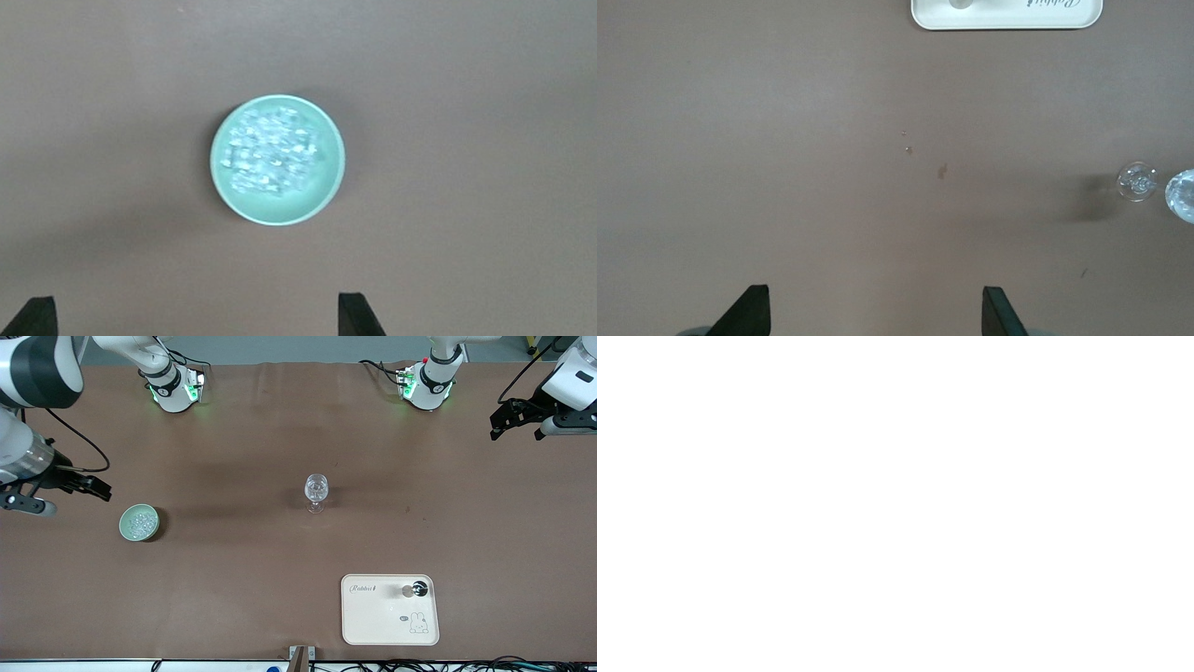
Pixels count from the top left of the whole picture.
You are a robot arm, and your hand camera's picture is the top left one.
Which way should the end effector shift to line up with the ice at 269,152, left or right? The answer is right.
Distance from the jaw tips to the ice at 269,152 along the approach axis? Something like 36 cm.
